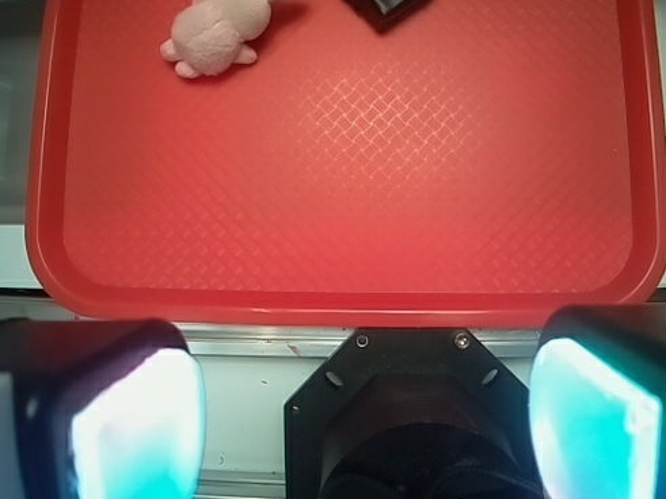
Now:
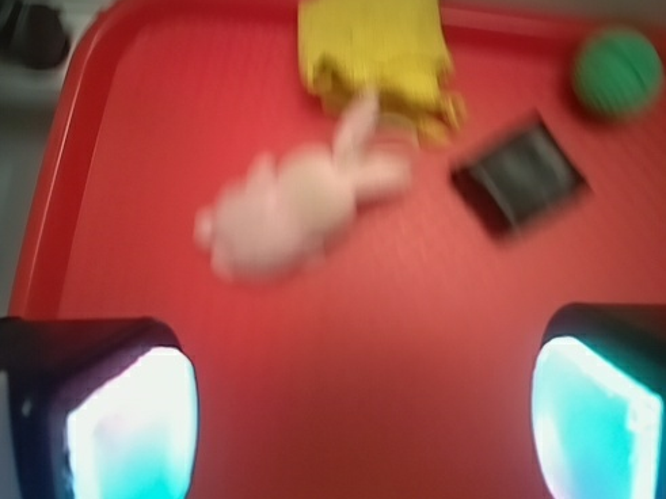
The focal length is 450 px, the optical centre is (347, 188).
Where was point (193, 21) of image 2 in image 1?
out of view
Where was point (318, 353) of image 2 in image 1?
[260, 126]
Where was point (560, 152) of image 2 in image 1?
out of view
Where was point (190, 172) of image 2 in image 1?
[153, 19]
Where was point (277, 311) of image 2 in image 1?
[228, 102]
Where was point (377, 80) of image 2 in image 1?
out of view
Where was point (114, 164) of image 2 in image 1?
[97, 23]
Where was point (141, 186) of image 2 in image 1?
[119, 34]
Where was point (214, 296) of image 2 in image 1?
[182, 99]
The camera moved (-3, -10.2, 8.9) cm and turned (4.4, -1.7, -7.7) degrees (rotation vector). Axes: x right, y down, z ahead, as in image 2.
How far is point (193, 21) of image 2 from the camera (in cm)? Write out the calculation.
Same point in image 1: out of view, so can't triangulate
Depth: about 24.5 cm
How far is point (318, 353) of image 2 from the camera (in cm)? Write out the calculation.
Same point in image 1: (260, 126)
Lens distortion: small
Without the rotation = (260, 126) rotated by (-4.4, 1.7, 7.7) degrees = (281, 151)
Parallax in y = 151 - 353 = -202 px
Pixels from centre = 151 - 188 = -37 px
Depth = (focal length * move down - pixels from centre * move ahead) / parallax = (450 * (-10.2) - (-37) * 8.9) / (-202) = (-4590 - (-329.3)) / (-202) = -4260.7 / (-202) = 21.1 cm
